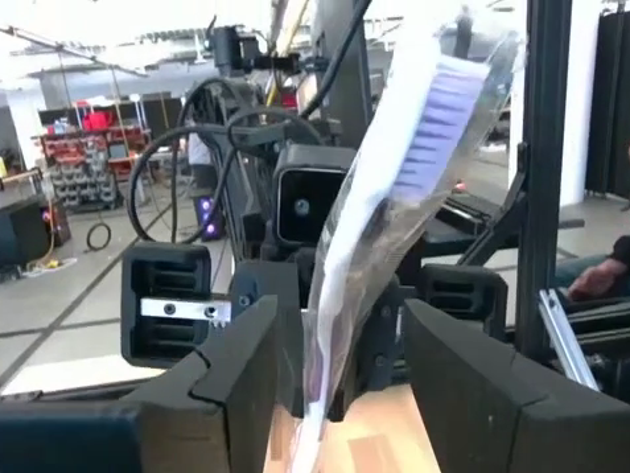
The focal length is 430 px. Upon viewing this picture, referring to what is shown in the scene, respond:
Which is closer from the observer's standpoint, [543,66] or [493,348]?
[493,348]

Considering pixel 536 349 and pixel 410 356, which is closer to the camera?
pixel 410 356

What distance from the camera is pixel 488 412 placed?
0.218ft

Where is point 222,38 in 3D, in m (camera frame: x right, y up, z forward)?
(-0.165, 0.352, 0.757)

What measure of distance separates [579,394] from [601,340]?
0.653 meters

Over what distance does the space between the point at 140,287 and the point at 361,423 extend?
0.399 meters

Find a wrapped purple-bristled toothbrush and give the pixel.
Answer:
[412, 156]

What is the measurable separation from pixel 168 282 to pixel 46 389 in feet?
1.668

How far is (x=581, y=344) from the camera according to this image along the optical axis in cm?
59.2

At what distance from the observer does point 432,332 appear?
8.5cm

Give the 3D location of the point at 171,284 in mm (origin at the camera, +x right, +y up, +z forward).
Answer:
(-73, -25, 215)

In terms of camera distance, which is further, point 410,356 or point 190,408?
point 410,356

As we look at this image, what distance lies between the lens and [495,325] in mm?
228

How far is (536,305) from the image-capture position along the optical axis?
0.550 meters

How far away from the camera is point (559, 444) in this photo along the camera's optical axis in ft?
0.169

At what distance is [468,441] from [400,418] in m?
0.499

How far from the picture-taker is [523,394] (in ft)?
0.200

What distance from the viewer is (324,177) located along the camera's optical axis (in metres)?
0.225
